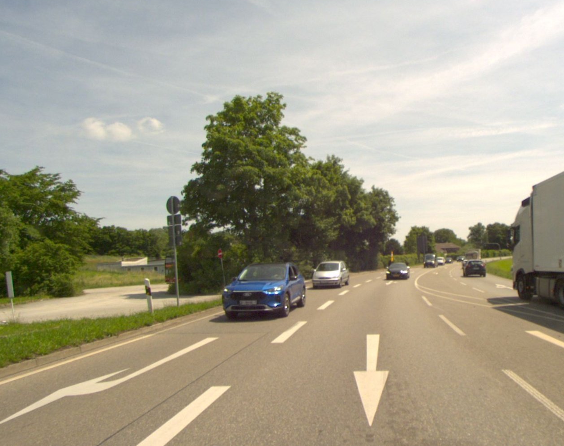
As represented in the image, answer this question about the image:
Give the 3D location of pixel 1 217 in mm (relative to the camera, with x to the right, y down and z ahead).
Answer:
(-12856, -53, 22418)

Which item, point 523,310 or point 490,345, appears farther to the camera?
point 523,310

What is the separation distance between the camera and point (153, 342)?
986 centimetres

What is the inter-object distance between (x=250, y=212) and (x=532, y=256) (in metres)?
20.1

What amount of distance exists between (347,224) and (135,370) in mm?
36933

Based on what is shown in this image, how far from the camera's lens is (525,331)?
311 inches

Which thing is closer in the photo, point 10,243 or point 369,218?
point 10,243

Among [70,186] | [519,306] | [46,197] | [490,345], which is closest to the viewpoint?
[490,345]

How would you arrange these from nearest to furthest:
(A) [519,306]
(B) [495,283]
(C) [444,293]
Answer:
(A) [519,306] < (C) [444,293] < (B) [495,283]

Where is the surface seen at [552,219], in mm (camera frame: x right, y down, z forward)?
(8107, -190, 11006)

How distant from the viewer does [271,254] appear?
99.4 ft

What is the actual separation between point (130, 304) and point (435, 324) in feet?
59.8

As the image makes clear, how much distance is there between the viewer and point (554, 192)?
10.9m

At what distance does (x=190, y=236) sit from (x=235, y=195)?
451 cm

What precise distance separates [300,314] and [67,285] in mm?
24507

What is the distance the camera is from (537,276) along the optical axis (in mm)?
12448

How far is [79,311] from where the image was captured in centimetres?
2019

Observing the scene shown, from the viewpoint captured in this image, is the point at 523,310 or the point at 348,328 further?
the point at 523,310

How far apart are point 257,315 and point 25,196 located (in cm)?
2896

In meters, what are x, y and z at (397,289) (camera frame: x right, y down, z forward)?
(6.56, 3.66, 21.87)

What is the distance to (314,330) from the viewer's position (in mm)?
10034

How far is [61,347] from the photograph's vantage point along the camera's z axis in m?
8.46

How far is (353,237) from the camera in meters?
50.8
